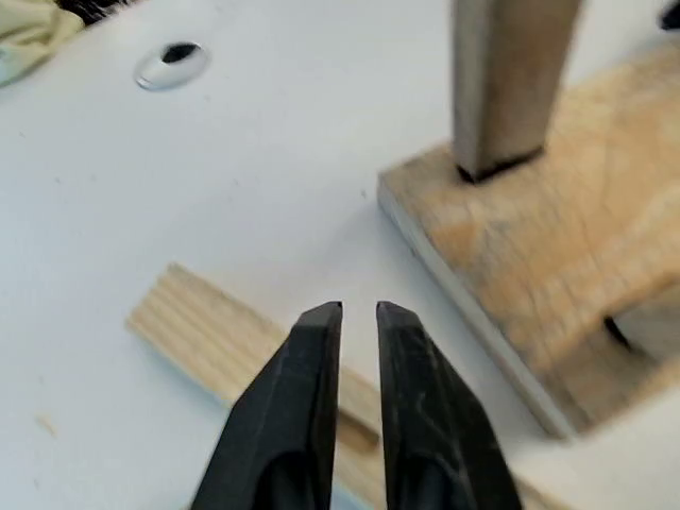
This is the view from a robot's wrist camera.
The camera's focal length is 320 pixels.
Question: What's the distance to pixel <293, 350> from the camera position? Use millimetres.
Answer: Around 70 mm.

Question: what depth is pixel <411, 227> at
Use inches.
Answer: Somewhere near 6.0 in.

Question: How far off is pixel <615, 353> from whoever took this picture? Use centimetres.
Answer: Approximately 11.0 cm.

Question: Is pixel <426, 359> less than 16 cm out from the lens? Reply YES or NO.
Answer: YES

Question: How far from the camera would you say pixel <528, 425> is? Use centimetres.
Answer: That's 12.3 cm.

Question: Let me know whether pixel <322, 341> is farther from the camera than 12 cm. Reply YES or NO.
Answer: NO

